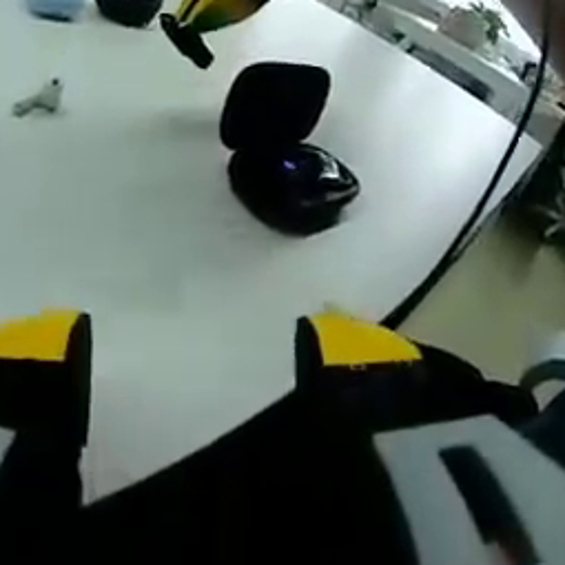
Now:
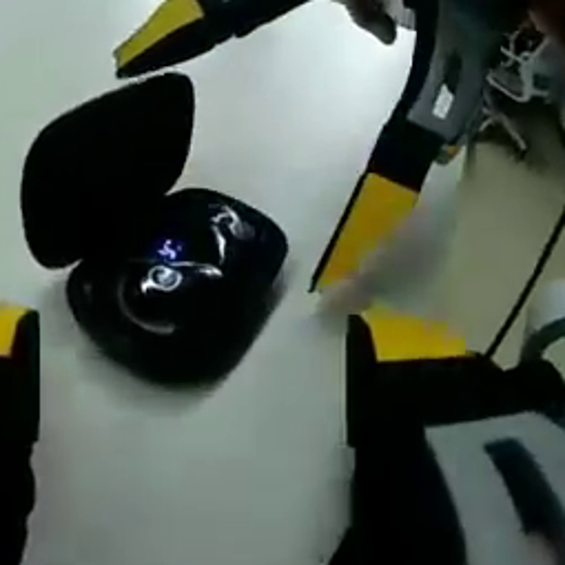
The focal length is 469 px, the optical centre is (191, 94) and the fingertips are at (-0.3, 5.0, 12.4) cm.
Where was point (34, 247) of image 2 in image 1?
[224, 138]
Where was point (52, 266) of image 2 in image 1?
[234, 155]
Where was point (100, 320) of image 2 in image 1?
[244, 186]
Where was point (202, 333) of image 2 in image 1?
[299, 210]
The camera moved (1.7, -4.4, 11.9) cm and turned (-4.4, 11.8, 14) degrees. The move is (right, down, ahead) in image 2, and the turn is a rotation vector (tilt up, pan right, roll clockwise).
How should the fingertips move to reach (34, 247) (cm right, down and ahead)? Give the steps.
In image 1: (224, 138)
Lens distortion: too large to triangulate
Depth by eye ≈ 13.6 cm
Right of the camera ≈ -4.9 cm
Down from the camera ≈ 4.8 cm
From the fingertips = (right, down, depth) - fingertips = (-4.9, 4.8, 13.6) - (-0.3, 5.0, 12.4) = (-4.6, -0.2, 1.2) cm
Would closing now pinch that exact spot? maybe
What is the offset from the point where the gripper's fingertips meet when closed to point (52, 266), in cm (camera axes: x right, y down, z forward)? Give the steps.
In image 1: (234, 155)
Lens distortion: too large to triangulate
Depth by eye ≈ 14.3 cm
Right of the camera ≈ -4.6 cm
Down from the camera ≈ 5.7 cm
From the fingertips = (right, down, depth) - fingertips = (-4.6, 5.7, 14.3) - (-0.3, 5.0, 12.4) = (-4.3, 0.7, 1.9) cm
Would closing now pinch that exact spot? no
